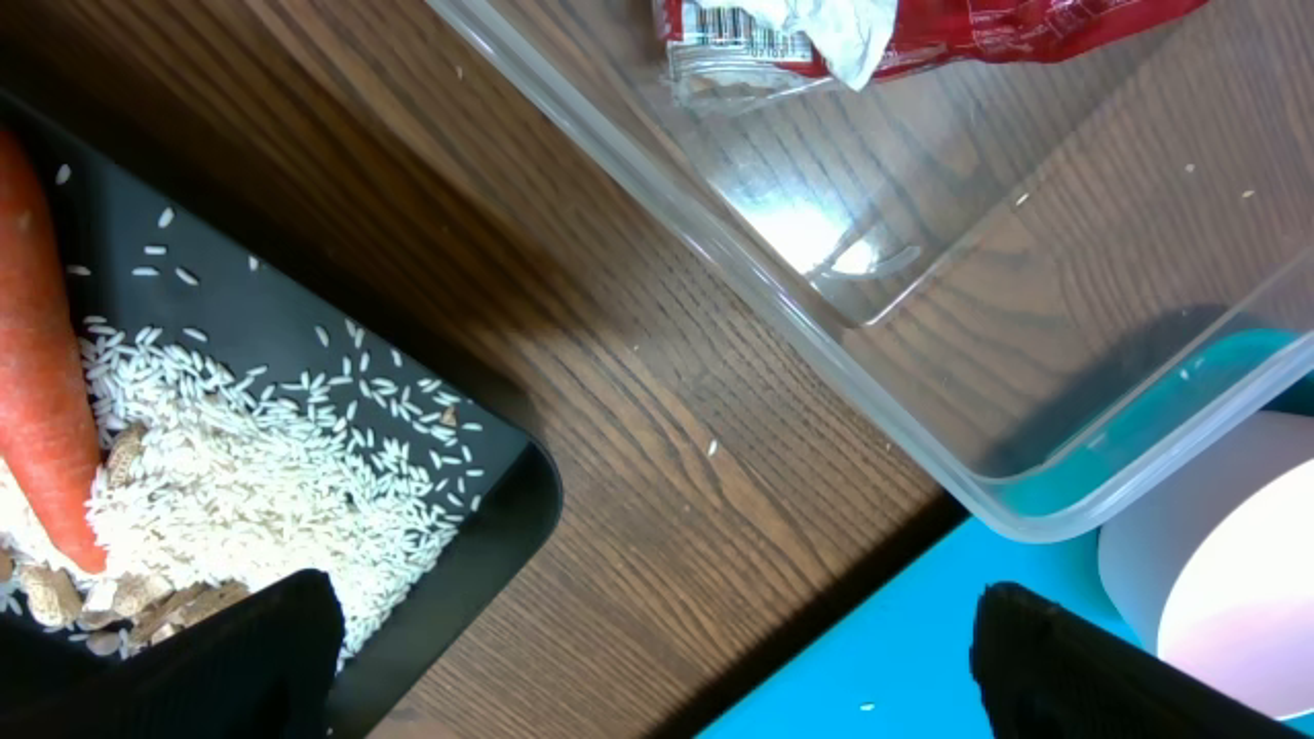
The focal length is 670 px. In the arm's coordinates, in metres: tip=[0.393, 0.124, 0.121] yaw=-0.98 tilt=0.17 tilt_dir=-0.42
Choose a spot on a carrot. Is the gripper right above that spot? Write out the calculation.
Carrot: at (48, 428)
Spot straight below the gripper: (600, 338)
Error right in the image ≈ -0.149 m
Error up in the image ≈ -0.013 m
Image right, in the arm's axes = (cos(yaw), sin(yaw)) = (cos(-0.98), sin(-0.98)) = (0.557, -0.830)
Image up, in the arm's axes = (-sin(yaw), cos(yaw)) = (0.830, 0.557)
Move = error right · image right + error up · image up = -0.149 · (0.557, -0.830) + (-0.013) · (0.830, 0.557) = (-0.094, 0.116) m
Goal = tip + move = (0.393, 0.124) + (-0.094, 0.116) = (0.299, 0.240) m
Length of the move = √((-0.094)² + 0.116²) = 0.149 m
Lined up (within 0.02 m)? 0.149 ≥ 0.02, so no
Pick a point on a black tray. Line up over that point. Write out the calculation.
Black tray: at (257, 315)
Spot straight below the gripper: (600, 338)
Error right in the image ≈ -0.098 m
Error up in the image ≈ 0.012 m
Image right, in the arm's axes = (cos(yaw), sin(yaw)) = (cos(-0.98), sin(-0.98)) = (0.557, -0.830)
Image up, in the arm's axes = (-sin(yaw), cos(yaw)) = (0.830, 0.557)
Move = error right · image right + error up · image up = -0.098 · (0.557, -0.830) + 0.012 · (0.830, 0.557) = (-0.045, 0.088) m
Goal = tip + move = (0.393, 0.124) + (-0.045, 0.088) = (0.348, 0.212) m
Length of the move = √((-0.045)² + 0.088²) = 0.099 m
Lined up before moving (within 0.02 m)? 0.099 ≥ 0.02, so no
